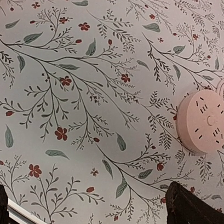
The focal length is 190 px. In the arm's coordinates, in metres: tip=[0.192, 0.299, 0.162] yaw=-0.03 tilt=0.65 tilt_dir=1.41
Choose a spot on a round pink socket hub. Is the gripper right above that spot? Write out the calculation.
Round pink socket hub: at (207, 121)
Spot straight below the gripper: (75, 163)
Error right in the picture ≈ 0.200 m
Error up in the picture ≈ 0.049 m
Picture right, in the arm's axes = (cos(yaw), sin(yaw)) = (cos(-0.03), sin(-0.03)) = (1.000, -0.030)
Picture up, in the arm's axes = (-sin(yaw), cos(yaw)) = (0.030, 1.000)
Move = error right × picture right + error up × picture up = 0.200 × (1.000, -0.030) + 0.049 × (0.030, 1.000) = (0.201, 0.043) m
New position = tip + move = (0.192, 0.299) + (0.201, 0.043) = (0.393, 0.342) m
Length of the move = √(0.201² + 0.043²) = 0.206 m
Lined up (within 0.02 m)? 0.206 ≥ 0.02, so no
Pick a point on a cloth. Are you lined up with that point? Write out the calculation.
Cloth: at (87, 211)
Spot straight below the gripper: (75, 163)
Error right in the picture ≈ 0.014 m
Error up in the picture ≈ -0.072 m
Picture right, in the arm's axes = (cos(yaw), sin(yaw)) = (cos(-0.03), sin(-0.03)) = (1.000, -0.030)
Picture up, in the arm's axes = (-sin(yaw), cos(yaw)) = (0.030, 1.000)
Move = error right × picture right + error up × picture up = 0.014 × (1.000, -0.030) + (-0.072) × (0.030, 1.000) = (0.012, -0.072) m
New position = tip + move = (0.192, 0.299) + (0.012, -0.072) = (0.204, 0.227) m
Length of the move = √(0.012² + (-0.072)²) = 0.073 m
Lined up (within 0.02 m)? 0.073 ≥ 0.02, so no
